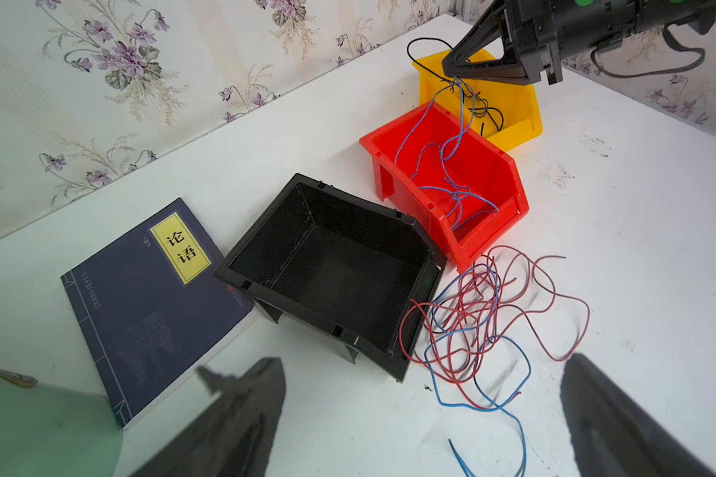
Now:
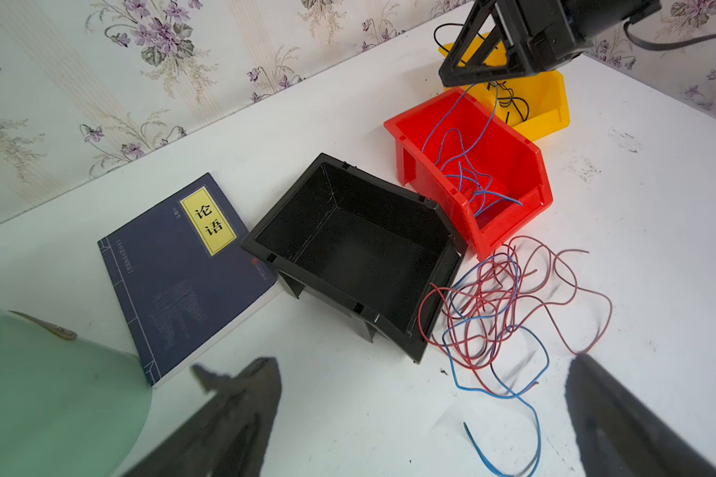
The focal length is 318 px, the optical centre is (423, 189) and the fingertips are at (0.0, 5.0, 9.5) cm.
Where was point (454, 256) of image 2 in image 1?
[434, 270]
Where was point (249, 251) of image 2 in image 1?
[223, 279]
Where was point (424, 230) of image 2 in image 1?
[403, 245]
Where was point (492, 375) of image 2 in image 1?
[476, 388]
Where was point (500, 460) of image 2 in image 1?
[487, 474]
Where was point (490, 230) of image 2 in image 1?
[468, 242]
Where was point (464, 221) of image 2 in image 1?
[442, 234]
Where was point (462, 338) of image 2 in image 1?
[445, 352]
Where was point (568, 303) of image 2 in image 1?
[547, 310]
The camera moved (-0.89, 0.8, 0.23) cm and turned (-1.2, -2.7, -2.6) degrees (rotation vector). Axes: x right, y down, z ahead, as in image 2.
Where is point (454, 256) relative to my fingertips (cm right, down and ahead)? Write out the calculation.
Match in image 1: (434, 270)
Lens distortion: small
With the camera's turn undone = (434, 270) rotated by (1.2, 2.7, 2.6) degrees = (445, 264)
Shift in x = 445 - 454 = -9 px, too small to triangulate
Depth by eye ≈ 32.5 cm
Right of the camera ≈ 3.1 cm
Down from the camera ≈ 6.4 cm
Offset = (right, down, depth) - fingertips = (3.1, 6.4, 32.5) - (0.0, 5.0, 9.5) = (3.1, 1.4, 23.0) cm
Between the fingers? no
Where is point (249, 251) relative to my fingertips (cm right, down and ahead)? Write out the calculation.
Match in image 1: (223, 279)
Lens distortion: small, but non-square pixels can throw off triangulation
Depth by eye ≈ 27.7 cm
Right of the camera ≈ -15.1 cm
Down from the camera ≈ 5.0 cm
Offset = (right, down, depth) - fingertips = (-15.1, 5.0, 27.7) - (0.0, 5.0, 9.5) = (-15.1, 0.0, 18.2) cm
Between the fingers? no
